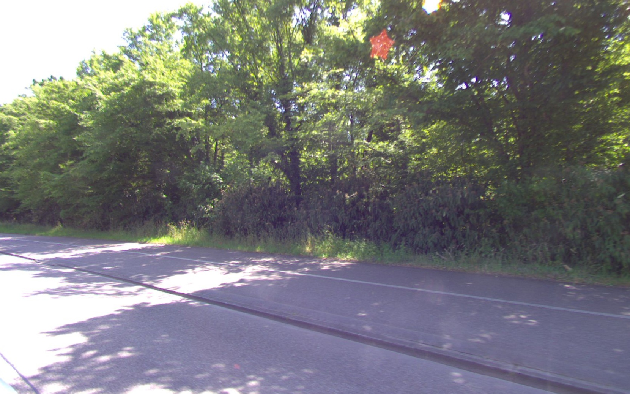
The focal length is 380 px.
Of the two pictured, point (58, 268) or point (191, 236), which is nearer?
point (58, 268)

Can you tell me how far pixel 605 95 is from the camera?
10.3 meters

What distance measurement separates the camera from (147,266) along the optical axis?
34.5 ft

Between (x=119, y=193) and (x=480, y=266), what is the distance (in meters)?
24.4

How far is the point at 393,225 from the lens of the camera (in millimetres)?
12857

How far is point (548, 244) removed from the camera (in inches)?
320

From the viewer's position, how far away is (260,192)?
16.5m

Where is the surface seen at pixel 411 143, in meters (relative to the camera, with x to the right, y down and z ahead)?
(3.37, -1.80, 13.39)

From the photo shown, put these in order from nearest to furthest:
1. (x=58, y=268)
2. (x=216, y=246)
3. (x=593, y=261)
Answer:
(x=593, y=261)
(x=58, y=268)
(x=216, y=246)

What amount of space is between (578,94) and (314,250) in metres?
7.91

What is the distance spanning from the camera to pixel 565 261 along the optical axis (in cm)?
825

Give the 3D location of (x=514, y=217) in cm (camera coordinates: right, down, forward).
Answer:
(599, 61, 1158)

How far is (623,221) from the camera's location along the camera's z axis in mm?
7432

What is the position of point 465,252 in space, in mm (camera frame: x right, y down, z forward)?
(3900, 1415, 9940)

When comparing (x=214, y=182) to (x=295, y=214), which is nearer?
(x=295, y=214)

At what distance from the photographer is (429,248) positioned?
1110cm

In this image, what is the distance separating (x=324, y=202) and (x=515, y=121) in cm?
667

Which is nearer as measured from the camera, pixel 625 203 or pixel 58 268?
pixel 625 203

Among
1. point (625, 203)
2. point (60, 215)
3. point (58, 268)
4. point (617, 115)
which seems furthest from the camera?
point (60, 215)

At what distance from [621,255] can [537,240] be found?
90.0 inches

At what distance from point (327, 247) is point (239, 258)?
2790mm

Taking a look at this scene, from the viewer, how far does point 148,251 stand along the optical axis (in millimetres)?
14065

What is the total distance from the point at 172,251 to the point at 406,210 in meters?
8.57
